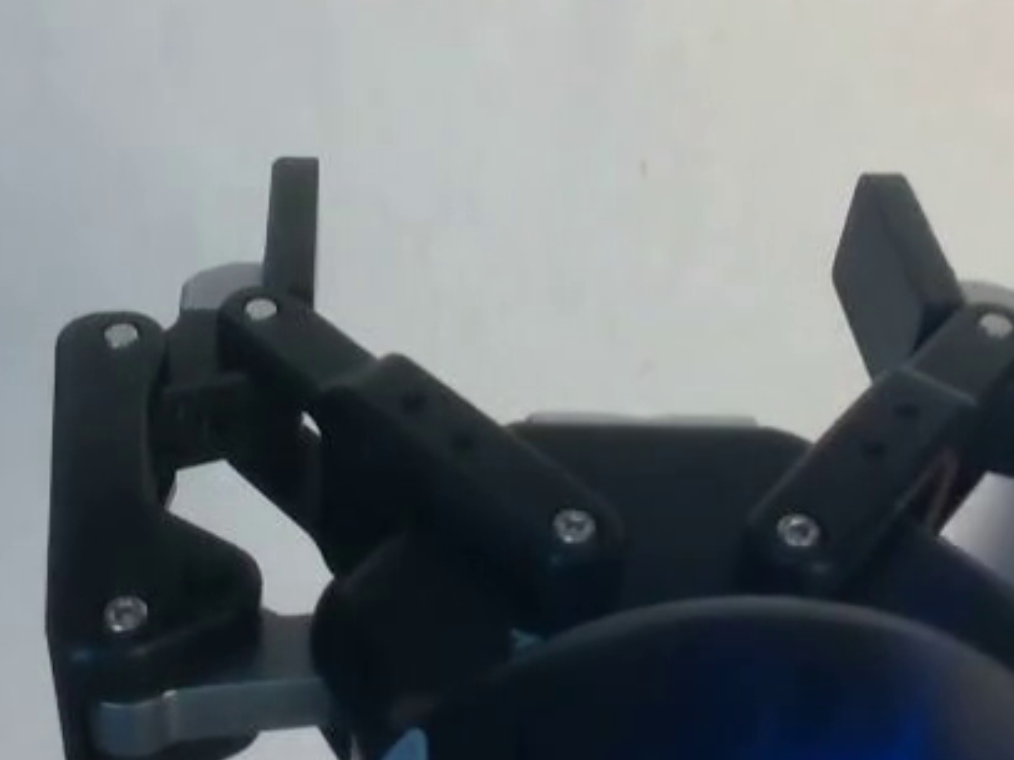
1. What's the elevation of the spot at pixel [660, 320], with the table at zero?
It's 0.0 centimeters up.
